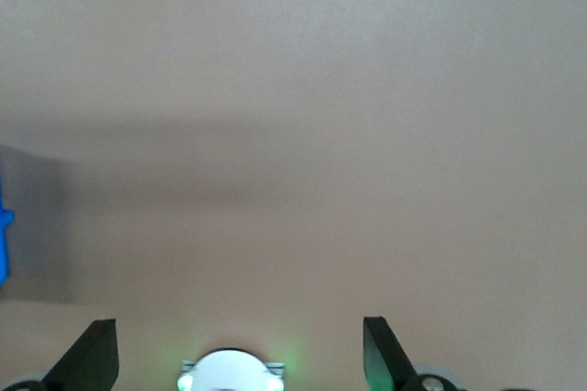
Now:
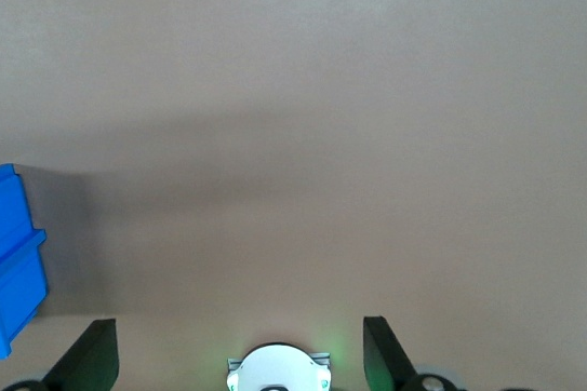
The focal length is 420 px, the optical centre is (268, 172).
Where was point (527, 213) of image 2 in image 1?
[484, 246]
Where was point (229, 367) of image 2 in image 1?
[182, 369]
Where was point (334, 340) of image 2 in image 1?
[290, 351]
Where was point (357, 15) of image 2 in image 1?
[346, 40]
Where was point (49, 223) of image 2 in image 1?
[18, 205]
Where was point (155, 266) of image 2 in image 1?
[121, 259]
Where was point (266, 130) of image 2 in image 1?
[247, 138]
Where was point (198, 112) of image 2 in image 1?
[183, 113]
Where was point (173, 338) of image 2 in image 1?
[130, 334]
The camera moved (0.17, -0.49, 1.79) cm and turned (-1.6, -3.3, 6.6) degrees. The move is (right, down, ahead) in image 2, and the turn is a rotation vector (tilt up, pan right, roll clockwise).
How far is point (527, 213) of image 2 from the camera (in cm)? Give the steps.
Match in image 1: (484, 246)
Lens distortion: small
With the camera's turn undone = (484, 246) rotated by (1.6, 3.3, -6.6) degrees = (521, 209)
Disparity in x = 521 - 527 = -6 px, too small to triangulate
Depth by eye ≈ 64.8 cm
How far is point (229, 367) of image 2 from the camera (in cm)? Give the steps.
Match in image 1: (182, 369)
Lens distortion: small
With the camera's turn undone = (182, 369) rotated by (1.6, 3.3, -6.6) degrees = (230, 360)
Disparity in y = 360 - 367 = -7 px, too small to triangulate
Depth by eye ≈ 77.1 cm
